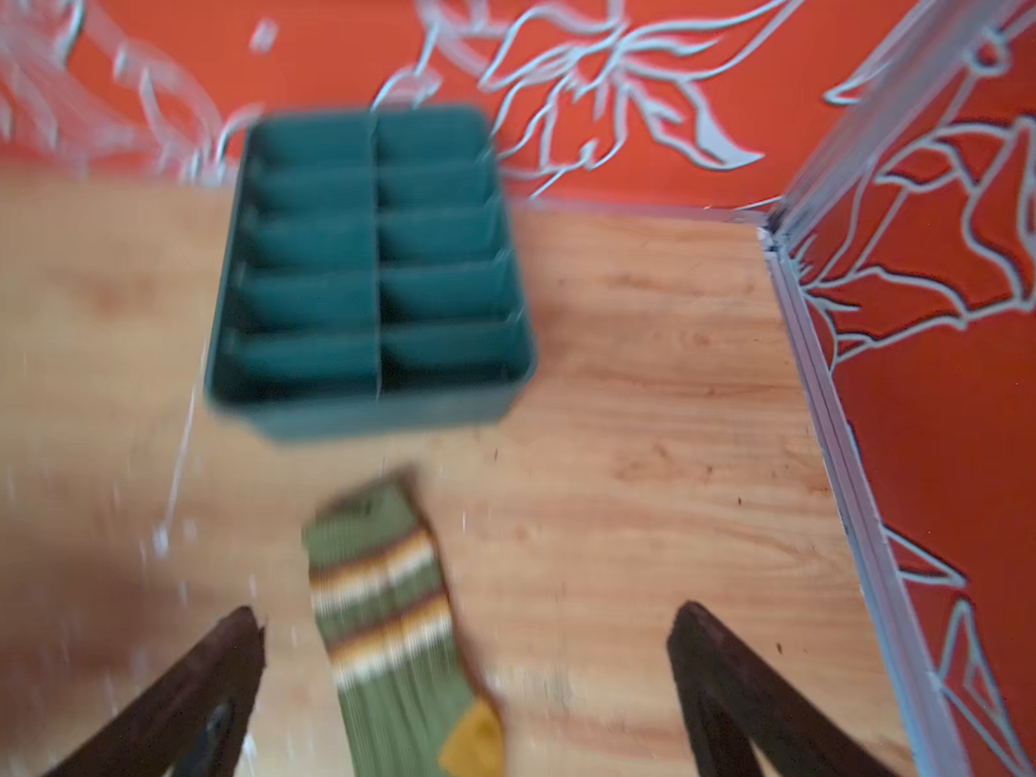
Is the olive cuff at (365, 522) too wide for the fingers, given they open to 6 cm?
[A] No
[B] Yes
A
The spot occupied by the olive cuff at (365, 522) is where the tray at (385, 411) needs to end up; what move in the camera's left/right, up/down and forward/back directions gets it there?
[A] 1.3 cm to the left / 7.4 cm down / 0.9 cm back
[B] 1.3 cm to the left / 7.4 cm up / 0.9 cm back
A
